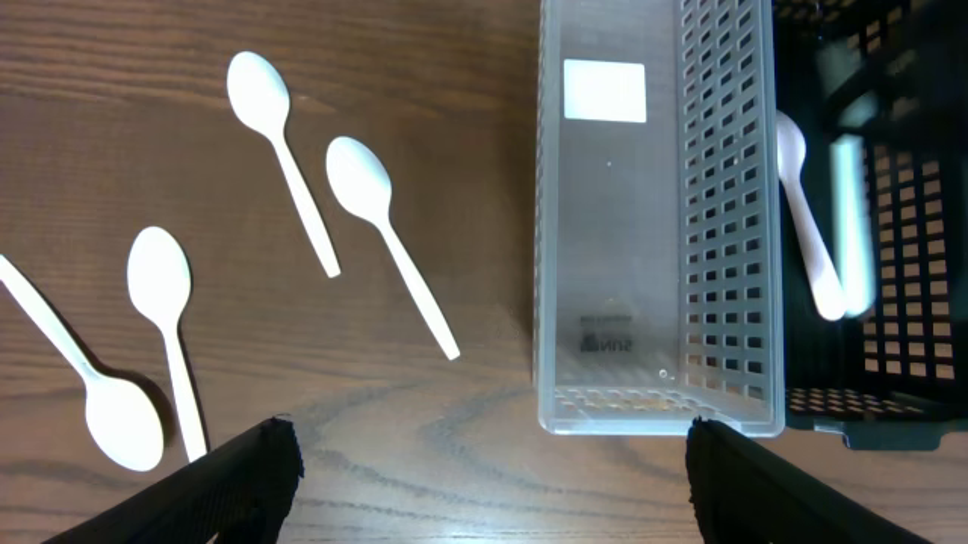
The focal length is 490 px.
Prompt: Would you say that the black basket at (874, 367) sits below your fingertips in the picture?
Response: No.

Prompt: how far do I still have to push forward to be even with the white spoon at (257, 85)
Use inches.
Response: Roughly 11.1 in ahead of the tips.

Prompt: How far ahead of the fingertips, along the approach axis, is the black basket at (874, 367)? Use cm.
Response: 19.4 cm more.

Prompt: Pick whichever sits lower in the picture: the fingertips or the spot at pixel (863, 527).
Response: The spot at pixel (863, 527) is lower in the picture.

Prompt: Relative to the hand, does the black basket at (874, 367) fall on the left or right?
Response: The answer is right.

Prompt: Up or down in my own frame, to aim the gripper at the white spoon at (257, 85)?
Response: For pointing at the white spoon at (257, 85), the required vertical shift in gripper coordinates is up.

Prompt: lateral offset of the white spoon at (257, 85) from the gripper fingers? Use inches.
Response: Around 6.2 in to the left.

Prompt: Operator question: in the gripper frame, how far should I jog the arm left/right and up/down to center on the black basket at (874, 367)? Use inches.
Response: Move 10.2 in to the right and 5.1 in down.

